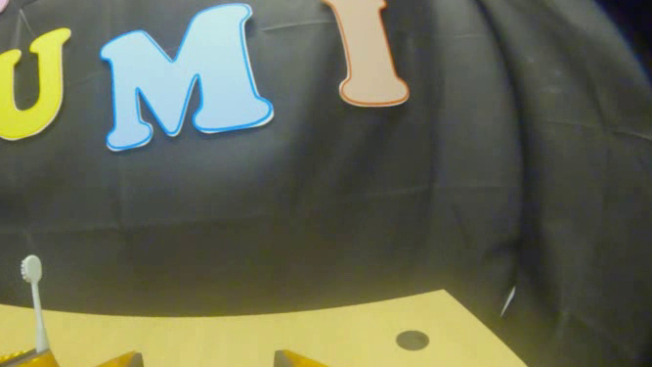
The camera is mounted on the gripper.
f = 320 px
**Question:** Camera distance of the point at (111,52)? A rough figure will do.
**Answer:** 21 inches

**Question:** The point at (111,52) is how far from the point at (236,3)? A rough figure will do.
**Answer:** 12 inches

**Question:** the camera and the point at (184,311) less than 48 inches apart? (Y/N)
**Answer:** Y

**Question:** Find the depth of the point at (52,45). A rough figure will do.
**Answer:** 20 inches

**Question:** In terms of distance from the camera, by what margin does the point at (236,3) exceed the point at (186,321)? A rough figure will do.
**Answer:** 4 inches

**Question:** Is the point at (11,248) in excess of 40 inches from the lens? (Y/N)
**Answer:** N

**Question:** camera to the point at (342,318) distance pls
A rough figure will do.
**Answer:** 20 inches

